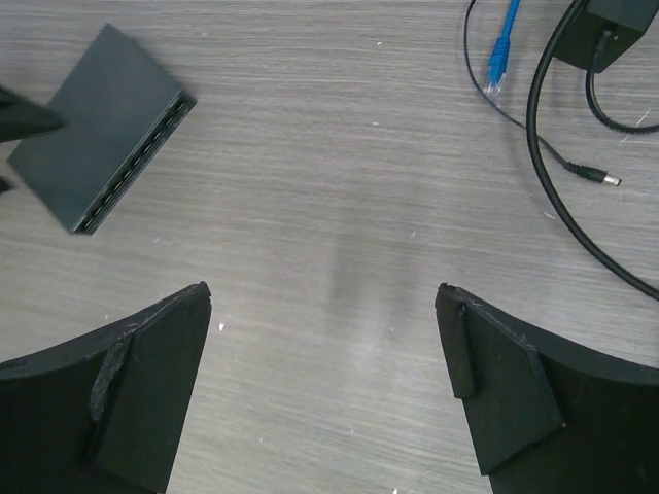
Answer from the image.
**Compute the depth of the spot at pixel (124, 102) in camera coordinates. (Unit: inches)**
Roughly 13 inches from the viewpoint.

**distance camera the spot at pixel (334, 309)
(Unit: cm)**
31 centimeters.

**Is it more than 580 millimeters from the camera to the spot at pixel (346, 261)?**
nope

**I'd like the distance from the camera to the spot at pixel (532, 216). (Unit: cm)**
It's roughly 28 centimeters from the lens.

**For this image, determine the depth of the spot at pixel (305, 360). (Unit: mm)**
I'd estimate 318 millimeters.

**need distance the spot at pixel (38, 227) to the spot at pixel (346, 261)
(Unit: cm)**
Estimated: 30 centimeters.

